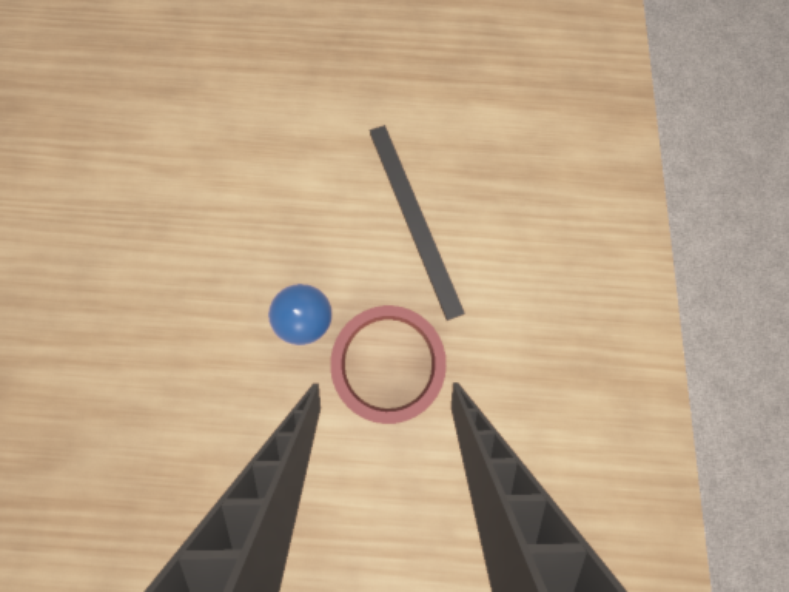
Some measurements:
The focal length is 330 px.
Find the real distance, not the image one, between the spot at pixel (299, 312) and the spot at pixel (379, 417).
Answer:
102 mm.
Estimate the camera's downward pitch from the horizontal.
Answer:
78°.
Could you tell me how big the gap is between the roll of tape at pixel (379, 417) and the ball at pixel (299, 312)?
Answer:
10 mm.
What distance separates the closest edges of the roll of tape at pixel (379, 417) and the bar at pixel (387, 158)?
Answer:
17 mm.
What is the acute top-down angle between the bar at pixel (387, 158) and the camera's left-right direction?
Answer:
69°.
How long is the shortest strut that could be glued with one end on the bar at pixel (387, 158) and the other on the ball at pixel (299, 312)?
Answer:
92 mm.
